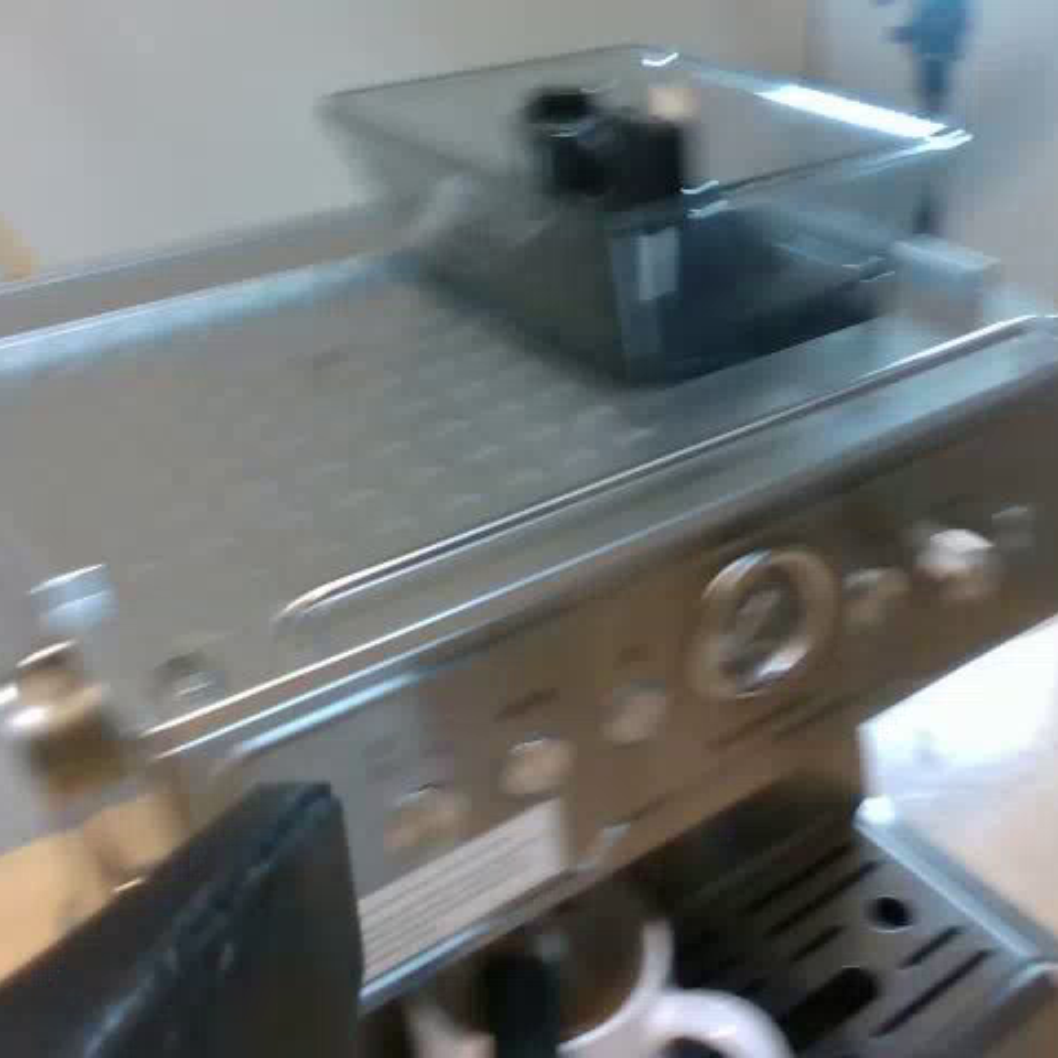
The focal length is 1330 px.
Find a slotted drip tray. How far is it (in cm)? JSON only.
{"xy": [845, 926], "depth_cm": 55.3}
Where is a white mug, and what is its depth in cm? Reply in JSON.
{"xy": [660, 1015], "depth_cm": 41.6}
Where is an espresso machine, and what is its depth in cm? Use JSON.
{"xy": [527, 501], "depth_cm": 32.3}
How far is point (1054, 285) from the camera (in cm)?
154.1
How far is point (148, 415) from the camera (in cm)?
36.6
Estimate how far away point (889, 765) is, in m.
0.725
